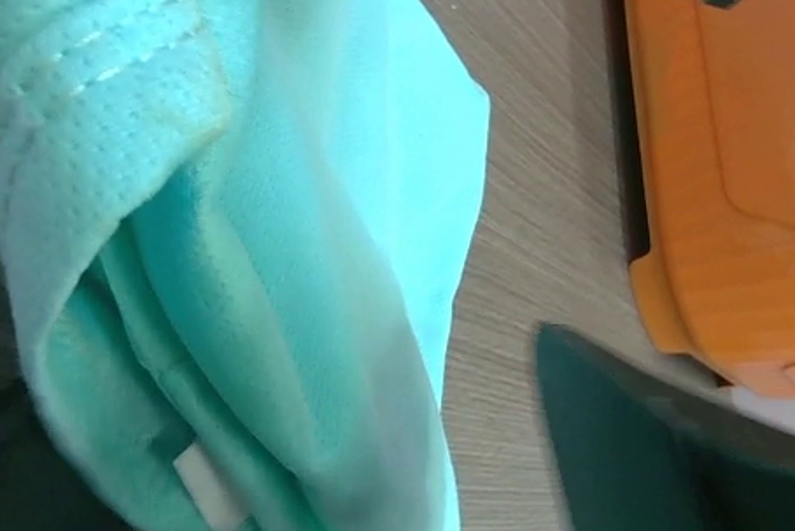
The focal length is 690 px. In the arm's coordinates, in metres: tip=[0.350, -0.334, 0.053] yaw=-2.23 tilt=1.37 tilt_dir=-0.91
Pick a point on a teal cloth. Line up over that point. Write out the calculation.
Teal cloth: pixel (135, 28)
Going straight down, the gripper lands at: (231, 368)
Gap right in the picture: about -0.085 m
Gap up in the picture: about 0.006 m
Picture right, in the arm's axes = (cos(yaw), sin(yaw)) = (cos(-2.23), sin(-2.23)) = (-0.612, -0.790)
Picture up, in the arm's axes = (-sin(yaw), cos(yaw)) = (0.790, -0.612)
Move = gap right * picture right + gap up * picture up = -0.085 * (-0.612, -0.790) + 0.006 * (0.790, -0.612) = (0.057, 0.063) m
Target = tip + move = (0.350, -0.334) + (0.057, 0.063) = (0.407, -0.271) m
Distance to move = sqrt(0.057^2 + 0.063^2) = 0.085 m
Already lined up (within 0.02 m)? 0.085 >= 0.02, so no
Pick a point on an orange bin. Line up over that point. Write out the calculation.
Orange bin: pixel (780, 102)
Going straight down, the gripper lands at: (231, 368)
Gap right in the picture: about 0.284 m
Gap up in the picture: about 0.180 m
Picture right, in the arm's axes = (cos(yaw), sin(yaw)) = (cos(-2.23), sin(-2.23)) = (-0.612, -0.790)
Picture up, in the arm's axes = (-sin(yaw), cos(yaw)) = (0.790, -0.612)
Move = gap right * picture right + gap up * picture up = 0.284 * (-0.612, -0.790) + 0.180 * (0.790, -0.612) = (-0.032, -0.335) m
Target = tip + move = (0.350, -0.334) + (-0.032, -0.335) = (0.318, -0.669) m
Distance to move = sqrt((-0.032)^2 + (-0.335)^2) = 0.337 m
Already lined up (within 0.02 m)? 0.337 >= 0.02, so no
